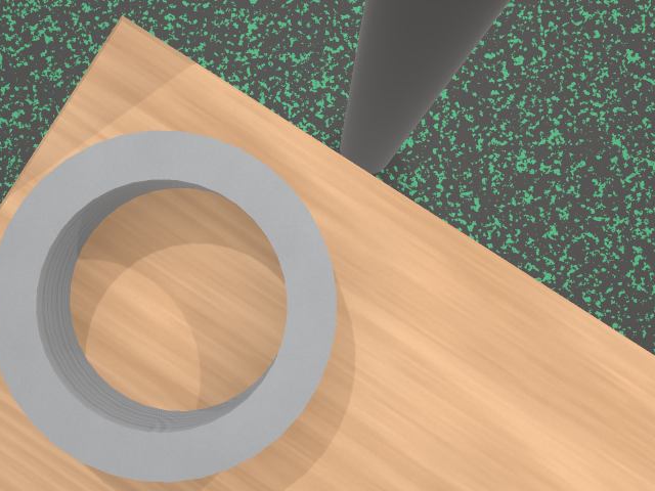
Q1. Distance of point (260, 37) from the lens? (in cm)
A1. 101.3 centimetres

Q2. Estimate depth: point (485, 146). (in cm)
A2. 101.4 centimetres

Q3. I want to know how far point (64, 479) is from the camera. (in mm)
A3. 198 millimetres

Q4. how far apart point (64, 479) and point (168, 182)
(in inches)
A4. 4.3 inches

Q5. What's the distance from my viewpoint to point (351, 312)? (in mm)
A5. 199 millimetres

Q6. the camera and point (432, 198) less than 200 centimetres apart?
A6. yes

